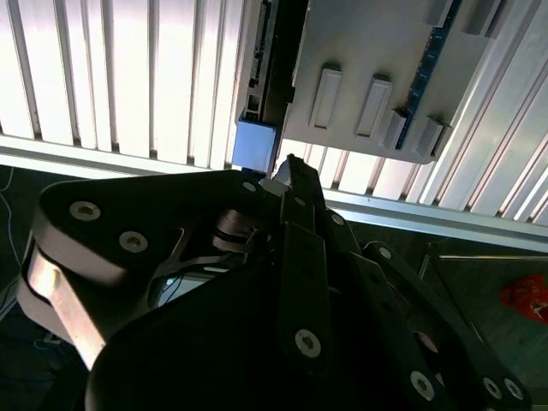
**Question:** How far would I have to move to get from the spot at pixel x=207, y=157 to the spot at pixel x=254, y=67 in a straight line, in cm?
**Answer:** 20.3 cm

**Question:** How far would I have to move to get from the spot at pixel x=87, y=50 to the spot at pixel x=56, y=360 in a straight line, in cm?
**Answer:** 209.6 cm

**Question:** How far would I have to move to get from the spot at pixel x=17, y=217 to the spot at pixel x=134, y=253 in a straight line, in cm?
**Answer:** 176.5 cm

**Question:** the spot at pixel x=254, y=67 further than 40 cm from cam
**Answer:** no

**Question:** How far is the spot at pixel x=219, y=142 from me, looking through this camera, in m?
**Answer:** 0.351 m

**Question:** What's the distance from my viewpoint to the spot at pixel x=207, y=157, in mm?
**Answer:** 361 mm

